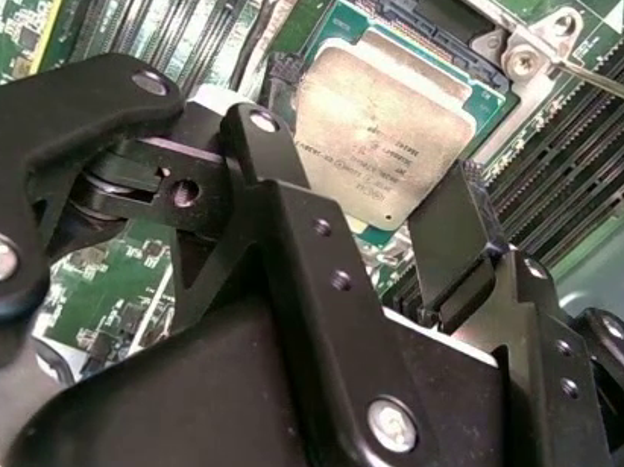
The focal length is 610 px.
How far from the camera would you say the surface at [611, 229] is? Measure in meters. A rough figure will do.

0.19 meters

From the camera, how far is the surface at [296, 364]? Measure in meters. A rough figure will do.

0.07 meters

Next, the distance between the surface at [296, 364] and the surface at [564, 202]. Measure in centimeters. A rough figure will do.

14 centimeters

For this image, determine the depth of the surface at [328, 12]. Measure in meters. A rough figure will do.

0.15 meters

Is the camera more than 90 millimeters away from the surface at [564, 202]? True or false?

True

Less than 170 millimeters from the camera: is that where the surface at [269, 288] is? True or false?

True

